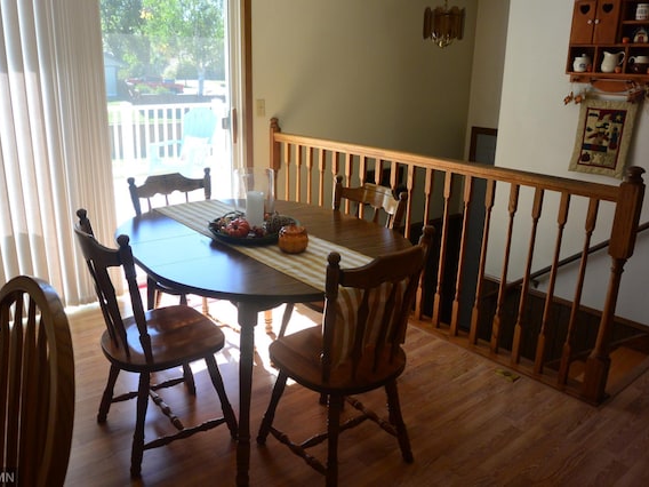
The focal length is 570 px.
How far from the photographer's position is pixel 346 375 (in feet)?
6.11

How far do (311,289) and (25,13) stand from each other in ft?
7.13

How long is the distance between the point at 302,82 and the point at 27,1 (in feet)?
6.37

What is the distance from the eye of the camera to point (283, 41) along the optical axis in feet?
13.2

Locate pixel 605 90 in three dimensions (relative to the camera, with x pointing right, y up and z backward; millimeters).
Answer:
(1994, 1085, -4119)

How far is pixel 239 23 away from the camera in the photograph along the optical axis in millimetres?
3725

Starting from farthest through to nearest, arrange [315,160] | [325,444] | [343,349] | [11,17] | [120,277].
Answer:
1. [315,160]
2. [120,277]
3. [11,17]
4. [325,444]
5. [343,349]

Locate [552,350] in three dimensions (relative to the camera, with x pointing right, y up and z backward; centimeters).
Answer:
(181, -85, -459)

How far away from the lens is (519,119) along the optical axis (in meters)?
4.70

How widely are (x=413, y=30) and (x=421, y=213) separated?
167cm

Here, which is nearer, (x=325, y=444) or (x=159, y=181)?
(x=325, y=444)

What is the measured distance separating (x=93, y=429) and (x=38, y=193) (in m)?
1.44

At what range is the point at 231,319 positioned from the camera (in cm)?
325

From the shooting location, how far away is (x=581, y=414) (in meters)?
2.45

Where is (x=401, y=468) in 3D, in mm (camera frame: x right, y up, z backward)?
(281, -820, -2099)

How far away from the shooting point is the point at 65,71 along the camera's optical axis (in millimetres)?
3008

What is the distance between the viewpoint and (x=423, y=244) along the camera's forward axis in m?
1.88

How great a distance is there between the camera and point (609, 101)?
163 inches

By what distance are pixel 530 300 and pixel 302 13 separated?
114 inches

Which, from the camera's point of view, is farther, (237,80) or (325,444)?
(237,80)

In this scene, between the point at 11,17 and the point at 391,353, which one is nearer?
the point at 391,353

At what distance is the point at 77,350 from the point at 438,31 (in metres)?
3.17

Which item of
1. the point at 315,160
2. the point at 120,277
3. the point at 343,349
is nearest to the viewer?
the point at 343,349
